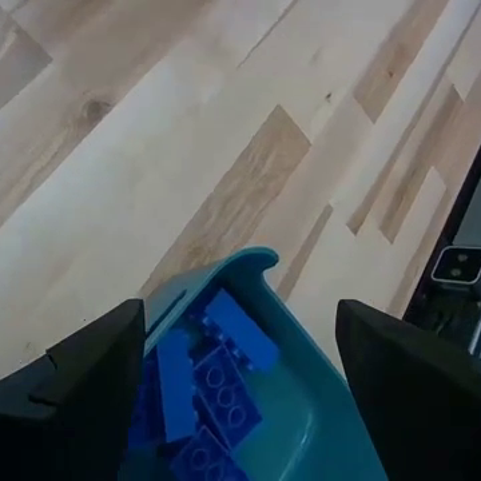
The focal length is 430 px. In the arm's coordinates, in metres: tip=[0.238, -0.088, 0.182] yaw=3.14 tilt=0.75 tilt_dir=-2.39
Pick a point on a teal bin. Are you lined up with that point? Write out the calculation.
Teal bin: at (263, 263)
Where the gripper would land, going straight down: (48, 312)
Error right in the picture: about 0.093 m
Error up in the picture: about 0.026 m
Picture right, in the arm's axes = (cos(yaw), sin(yaw)) = (cos(3.14), sin(3.14)) = (-1.000, 0.002)
Picture up, in the arm's axes = (-sin(yaw), cos(yaw)) = (-0.002, -1.000)
Move = error right * picture right + error up * picture up = 0.093 * (-1.000, 0.002) + 0.026 * (-0.002, -1.000) = (-0.093, -0.026) m
Target = tip + move = (0.238, -0.088) + (-0.093, -0.026) = (0.145, -0.114) m
Distance to move = sqrt((-0.093)^2 + (-0.026)^2) = 0.097 m
Lined up (within 0.02 m)? 0.097 >= 0.02, so no
